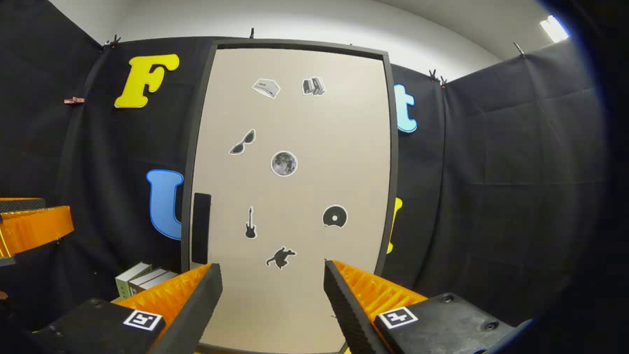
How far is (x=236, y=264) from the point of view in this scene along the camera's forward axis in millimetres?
355

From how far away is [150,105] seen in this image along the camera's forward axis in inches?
26.71

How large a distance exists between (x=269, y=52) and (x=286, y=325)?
2.027 ft

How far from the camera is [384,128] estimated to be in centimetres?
38.7

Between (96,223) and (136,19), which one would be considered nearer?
(96,223)

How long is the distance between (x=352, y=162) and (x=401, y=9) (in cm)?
170.3

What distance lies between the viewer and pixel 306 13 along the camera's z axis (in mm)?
1015

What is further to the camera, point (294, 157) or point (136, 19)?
point (136, 19)

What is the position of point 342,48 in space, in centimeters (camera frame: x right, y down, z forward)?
(7.1, -28.8, 38.8)

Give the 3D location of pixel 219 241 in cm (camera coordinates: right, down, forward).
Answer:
(-16.0, 13.0, 35.3)

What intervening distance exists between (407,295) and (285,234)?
0.952 ft

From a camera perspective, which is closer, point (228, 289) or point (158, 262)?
point (228, 289)

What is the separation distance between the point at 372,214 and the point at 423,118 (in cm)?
84.9

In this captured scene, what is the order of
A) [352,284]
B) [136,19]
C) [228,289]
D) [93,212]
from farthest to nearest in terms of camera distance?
[136,19]
[93,212]
[228,289]
[352,284]

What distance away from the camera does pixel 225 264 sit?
35.2cm

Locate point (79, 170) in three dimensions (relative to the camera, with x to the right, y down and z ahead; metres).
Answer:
(-0.951, -0.006, 0.548)

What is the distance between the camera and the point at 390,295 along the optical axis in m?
0.10

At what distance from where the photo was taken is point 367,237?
1.241 ft

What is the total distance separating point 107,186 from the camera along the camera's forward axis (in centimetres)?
61.2

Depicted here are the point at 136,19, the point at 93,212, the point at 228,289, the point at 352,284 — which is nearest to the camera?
the point at 352,284

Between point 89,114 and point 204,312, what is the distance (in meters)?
1.09

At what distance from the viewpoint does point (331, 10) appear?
104.9 centimetres

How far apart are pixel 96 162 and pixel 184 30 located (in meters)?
0.95
